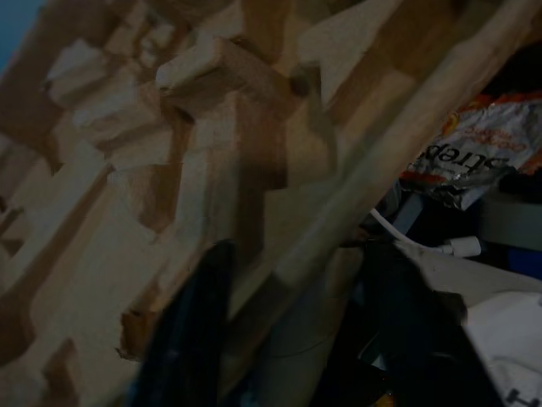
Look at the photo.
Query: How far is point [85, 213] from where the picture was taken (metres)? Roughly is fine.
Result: ~0.18 metres
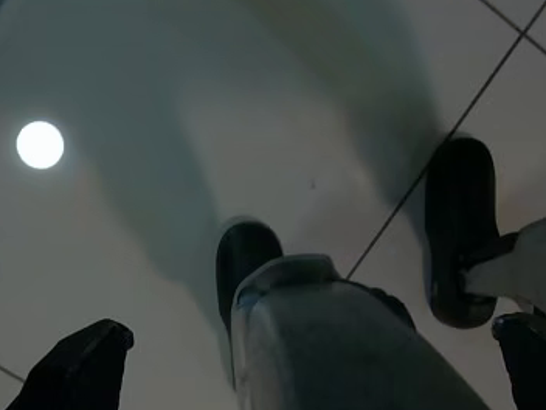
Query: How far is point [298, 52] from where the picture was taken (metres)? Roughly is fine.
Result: ~0.61 metres
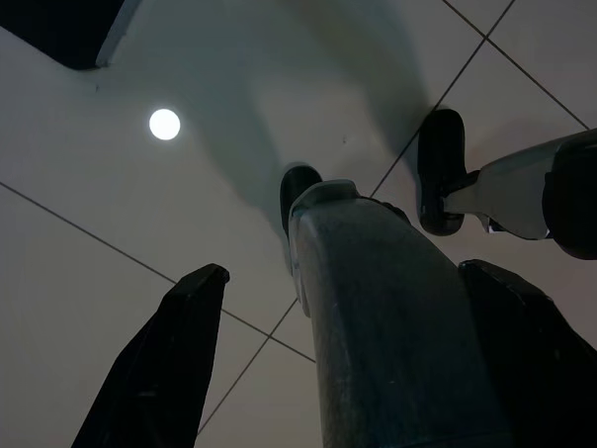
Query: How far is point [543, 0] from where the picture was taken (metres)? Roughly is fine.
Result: ~0.58 metres
